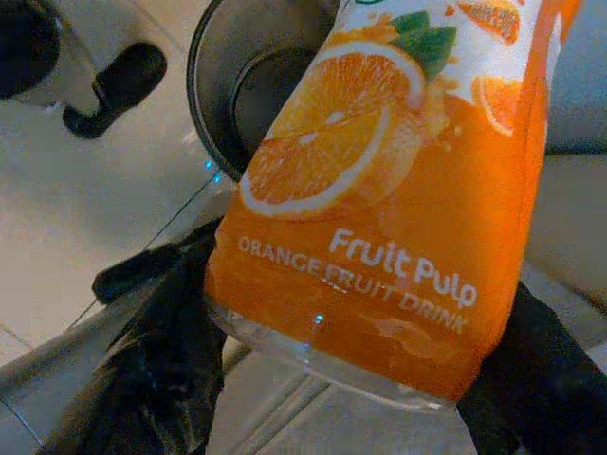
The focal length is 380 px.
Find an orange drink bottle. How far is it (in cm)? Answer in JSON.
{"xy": [365, 261], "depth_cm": 5.9}
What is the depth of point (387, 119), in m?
0.064
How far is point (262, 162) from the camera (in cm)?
7.2
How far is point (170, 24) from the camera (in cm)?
54.0
